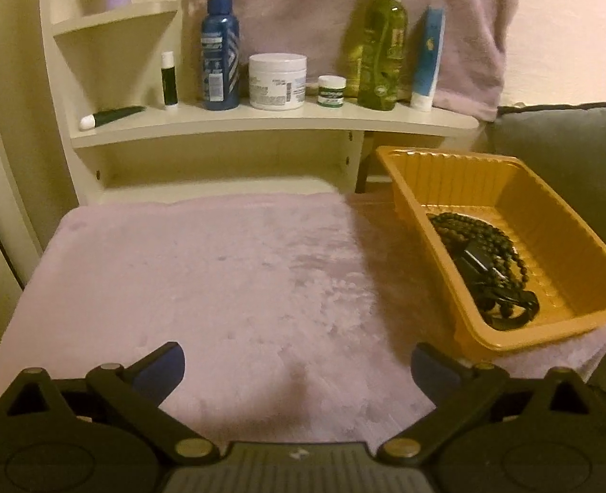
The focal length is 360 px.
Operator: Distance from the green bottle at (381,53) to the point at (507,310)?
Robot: 30 cm
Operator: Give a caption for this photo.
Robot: A robot gripper faces a pink-covered surface with toiletries on a shelf behind it and an orange basket to the right.
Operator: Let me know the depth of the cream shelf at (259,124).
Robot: 36 cm
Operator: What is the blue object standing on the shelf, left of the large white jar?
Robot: A blue bottle
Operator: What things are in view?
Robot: There is a cream shelf with bottles, jars and tubes, a pink blanket, a grey cushion, and an orange basket holding dark beads and other black items.
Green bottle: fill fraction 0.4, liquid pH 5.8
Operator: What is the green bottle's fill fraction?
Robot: The green bottle's fill fraction is 0.4.
